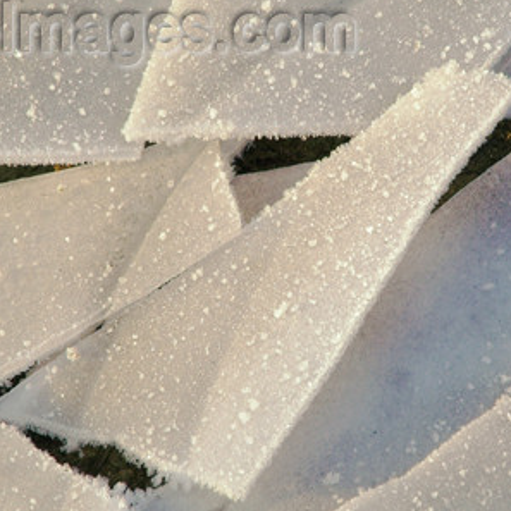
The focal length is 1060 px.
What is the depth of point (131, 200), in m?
0.256
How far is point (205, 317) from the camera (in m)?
0.246
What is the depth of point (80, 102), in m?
0.254
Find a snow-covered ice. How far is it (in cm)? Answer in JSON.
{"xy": [265, 301], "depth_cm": 24.2}
